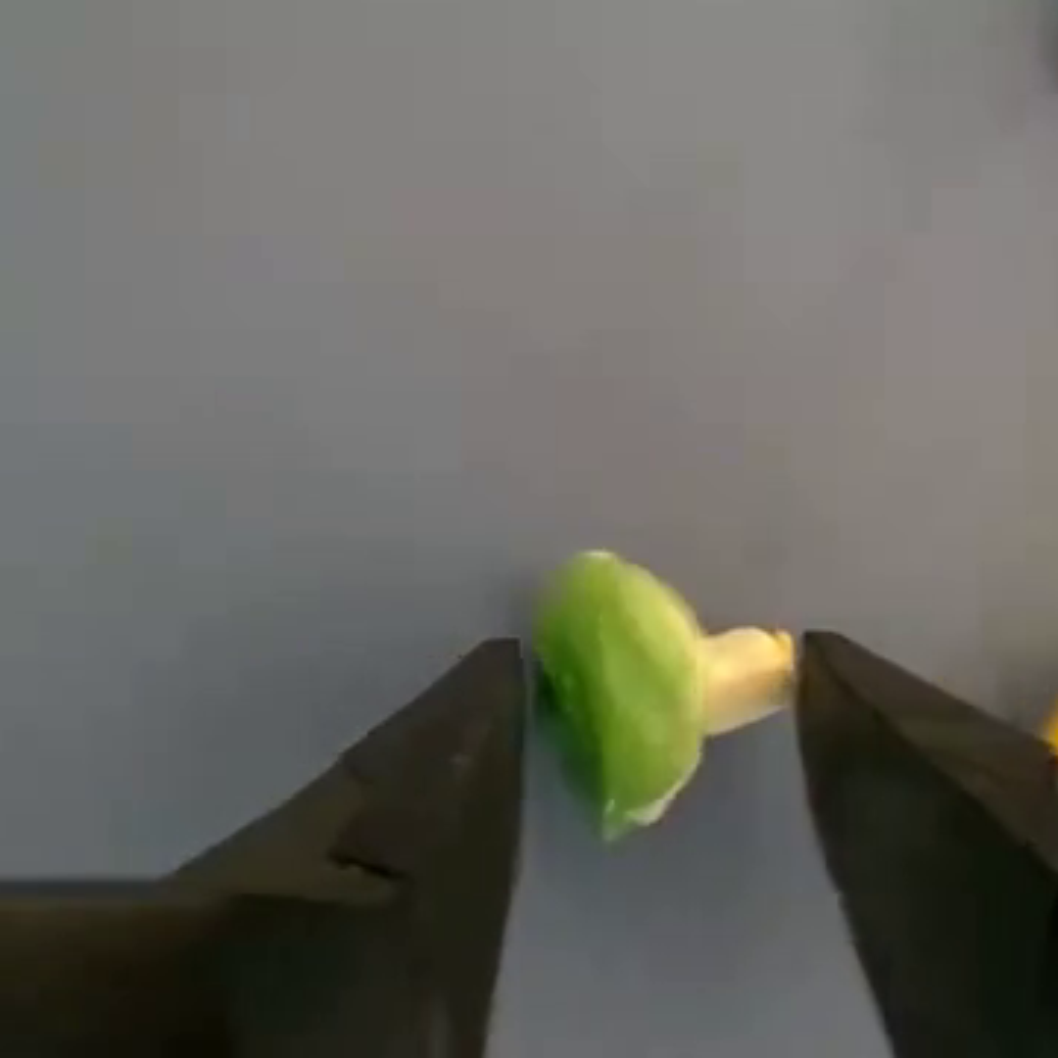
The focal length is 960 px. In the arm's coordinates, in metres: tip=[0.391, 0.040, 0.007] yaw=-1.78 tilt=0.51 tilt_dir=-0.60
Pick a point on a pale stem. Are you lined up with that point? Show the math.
Pale stem: at (745, 680)
Spot straight below the gripper: (644, 688)
Gap right in the image ≈ 0.009 m
Gap up in the image ≈ 0.001 m
Image right, in the arm's axes = (cos(yaw), sin(yaw)) = (cos(-1.78), sin(-1.78)) = (-0.208, -0.978)
Image up, in the arm's axes = (-sin(yaw), cos(yaw)) = (0.978, -0.208)
Move = gap right * image right + gap up * image up = 0.009 * (-0.208, -0.978) + 0.001 * (0.978, -0.208) = (-0.001, -0.009) m
New position = tip + move = (0.391, 0.040) + (-0.001, -0.009) = (0.390, 0.031) m
Distance to move = sqrt((-0.001)^2 + (-0.009)^2) = 0.009 m
Lined up (within 0.02 m)? 0.009 < 0.02, so yes
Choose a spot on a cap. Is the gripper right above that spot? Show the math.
Cap: at (571, 677)
Spot straight below the gripper: (644, 688)
Gap right in the image ≈ -0.010 m
Gap up in the image ≈ 0.001 m
Image right, in the arm's axes = (cos(yaw), sin(yaw)) = (cos(-1.78), sin(-1.78)) = (-0.208, -0.978)
Image up, in the arm's axes = (-sin(yaw), cos(yaw)) = (0.978, -0.208)
Move = gap right * image right + gap up * image up = -0.010 * (-0.208, -0.978) + 0.001 * (0.978, -0.208) = (0.003, 0.010) m
New position = tip + move = (0.391, 0.040) + (0.003, 0.010) = (0.394, 0.050) m
Distance to move = sqrt(0.003^2 + 0.010^2) = 0.010 m
Lined up (within 0.02 m)? 0.010 < 0.02, so yes
